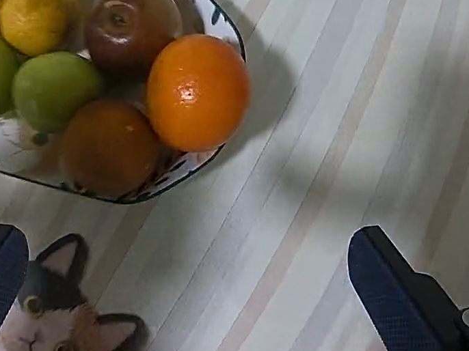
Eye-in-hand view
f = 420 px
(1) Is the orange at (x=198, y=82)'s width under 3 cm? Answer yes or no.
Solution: No.
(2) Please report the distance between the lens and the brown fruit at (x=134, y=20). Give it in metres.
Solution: 0.241 m.
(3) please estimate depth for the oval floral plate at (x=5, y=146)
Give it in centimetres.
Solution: 28.7 cm.
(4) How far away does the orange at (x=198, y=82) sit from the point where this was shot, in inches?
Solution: 8.4 in.
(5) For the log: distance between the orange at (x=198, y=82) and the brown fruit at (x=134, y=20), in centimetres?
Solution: 6.1 cm.
